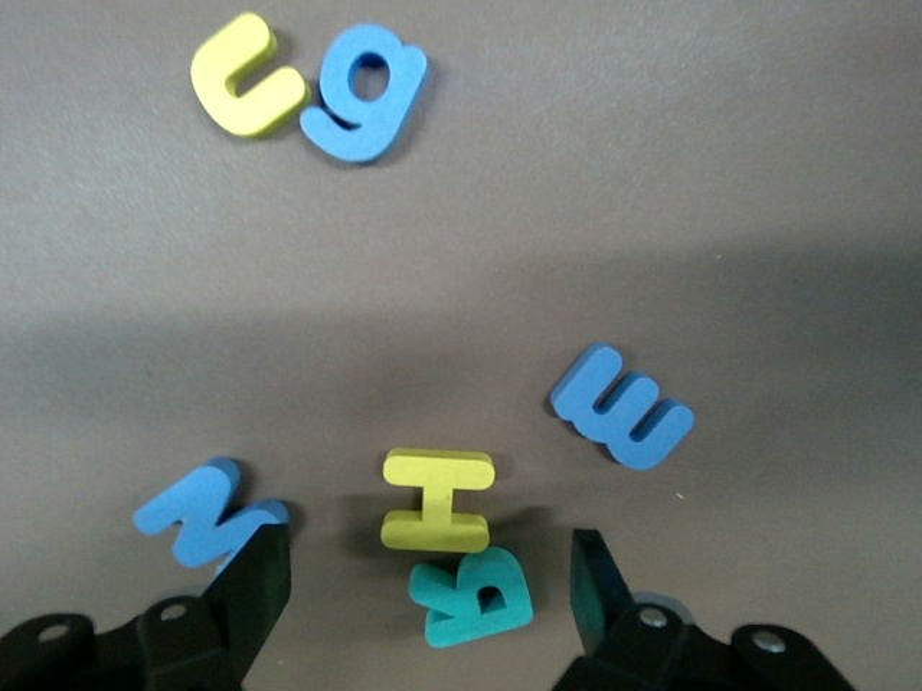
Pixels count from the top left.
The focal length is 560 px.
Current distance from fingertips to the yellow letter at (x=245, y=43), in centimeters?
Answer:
14.6 cm
